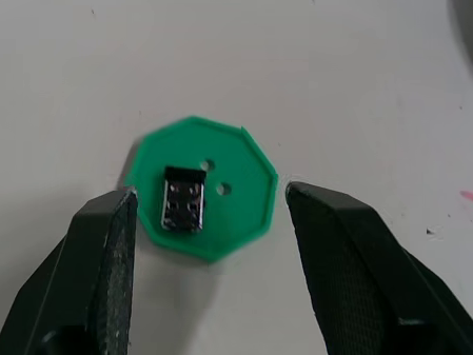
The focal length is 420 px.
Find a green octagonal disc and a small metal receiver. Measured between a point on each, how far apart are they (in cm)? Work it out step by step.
Green octagonal disc: at (205, 186), depth ≈ 12.6 cm
Small metal receiver: at (183, 200), depth ≈ 12.1 cm
Difference across the image ≈ 0.8 cm
Depth difference = 12.6 - 12.1 = 0.5 cm
Total distance = √(difference across the image² + depth difference²) = √(0.8² + 0.5²) = 0.9 cm
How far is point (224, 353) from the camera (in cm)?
10.6
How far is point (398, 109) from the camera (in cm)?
15.3
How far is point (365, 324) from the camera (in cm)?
6.4
